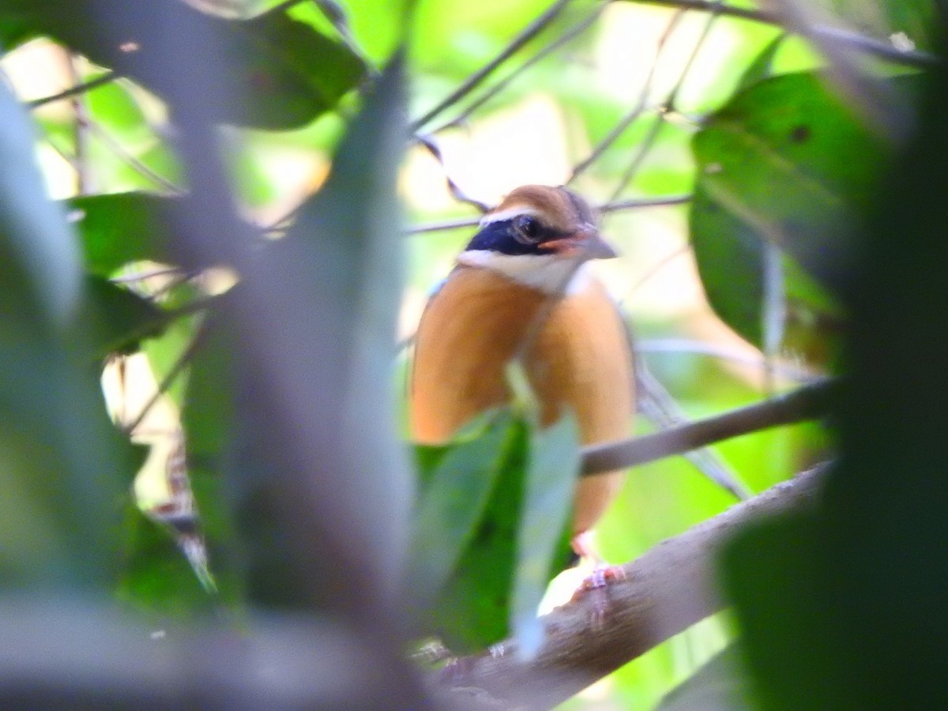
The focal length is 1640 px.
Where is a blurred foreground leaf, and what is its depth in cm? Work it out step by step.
Pixel: (309, 389)
Opposite edges: (275, 605), (396, 58)
Size in pixels = √((396 − 275)² + (605 − 58)²) = 560 px
Actual size ≈ 11.0 cm
Distance from the camera = focal length × actual size ÷ size in pixels = 1640 × 11.0 ÷ 560 = 32.2 cm
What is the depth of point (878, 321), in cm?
28.4
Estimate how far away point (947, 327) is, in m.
0.283
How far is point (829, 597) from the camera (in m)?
0.293
